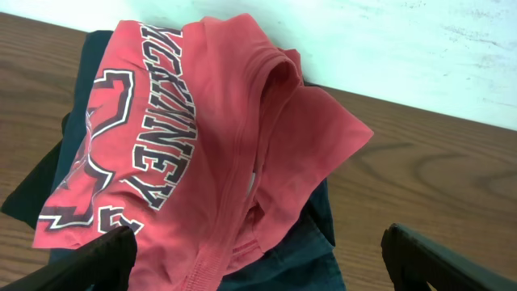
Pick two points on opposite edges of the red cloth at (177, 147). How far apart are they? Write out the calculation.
Actual size ~ 20.4 cm
Edge pixels: (88, 107), (304, 204)
Apparent size = sqrt((304 - 88)**2 + (204 - 107)**2) = 237 px
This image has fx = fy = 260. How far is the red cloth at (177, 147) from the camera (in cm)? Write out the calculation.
Depth = focal length * actual size / apparent size = 260 * 20.4 / 237 = 22.4 cm
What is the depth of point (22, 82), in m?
0.342
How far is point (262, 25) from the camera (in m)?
0.322
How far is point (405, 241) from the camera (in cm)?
8.2
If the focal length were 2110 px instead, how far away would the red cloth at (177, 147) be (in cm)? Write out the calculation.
Depth = focal length * actual size / apparent size = 2110 * 20.4 / 237 = 181.6 cm
